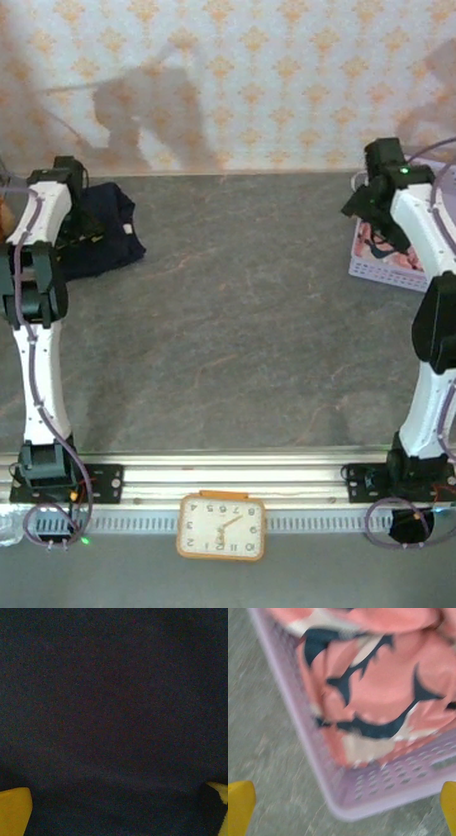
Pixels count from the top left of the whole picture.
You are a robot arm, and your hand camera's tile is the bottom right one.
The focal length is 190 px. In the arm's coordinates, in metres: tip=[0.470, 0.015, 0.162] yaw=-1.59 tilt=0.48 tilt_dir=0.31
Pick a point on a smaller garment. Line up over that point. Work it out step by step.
Smaller garment: at (383, 689)
Spot straight below the gripper: (363, 755)
Offset right in the picture: about 0.020 m
Offset up in the picture: about 0.062 m
Picture right, in the arm's axes = (cos(yaw), sin(yaw)) = (cos(-1.59), sin(-1.59)) = (-0.019, -1.000)
Picture up, in the arm's axes = (-sin(yaw), cos(yaw)) = (1.000, -0.019)
Move = offset right * picture right + offset up * picture up = 0.020 * (-0.019, -1.000) + 0.062 * (1.000, -0.019) = (0.062, -0.021) m
Goal = tip + move = (0.470, 0.015) + (0.062, -0.021) = (0.532, -0.006) m
Length of the move = sqrt(0.062^2 + (-0.021)^2) = 0.065 m
Already lined up (within 0.02 m)? 0.065 >= 0.02, so no
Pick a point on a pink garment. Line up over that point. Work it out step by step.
Pink garment: at (383, 698)
Spot straight below the gripper: (363, 755)
Offset right in the picture: about 0.019 m
Offset up in the picture: about 0.054 m
Picture right, in the arm's axes = (cos(yaw), sin(yaw)) = (cos(-1.59), sin(-1.59)) = (-0.019, -1.000)
Picture up, in the arm's axes = (-sin(yaw), cos(yaw)) = (1.000, -0.019)
Move = offset right * picture right + offset up * picture up = 0.019 * (-0.019, -1.000) + 0.054 * (1.000, -0.019) = (0.054, -0.020) m
Goal = tip + move = (0.470, 0.015) + (0.054, -0.020) = (0.524, -0.005) m
Length of the move = sqrt(0.054^2 + (-0.020)^2) = 0.058 m
Already lined up (within 0.02 m)? 0.058 >= 0.02, so no
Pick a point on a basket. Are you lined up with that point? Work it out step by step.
Basket: at (393, 794)
Spot straight below the gripper: (363, 755)
Offset right in the picture: about 0.026 m
Offset up in the picture: about -0.023 m
Picture right, in the arm's axes = (cos(yaw), sin(yaw)) = (cos(-1.59), sin(-1.59)) = (-0.019, -1.000)
Picture up, in the arm's axes = (-sin(yaw), cos(yaw)) = (1.000, -0.019)
Move = offset right * picture right + offset up * picture up = 0.026 * (-0.019, -1.000) + (-0.023) * (1.000, -0.019) = (-0.023, -0.026) m
Goal = tip + move = (0.470, 0.015) + (-0.023, -0.026) = (0.447, -0.011) m
Length of the move = sqrt((-0.023)^2 + (-0.026)^2) = 0.035 m
Lined up (within 0.02 m)? 0.035 >= 0.02, so no
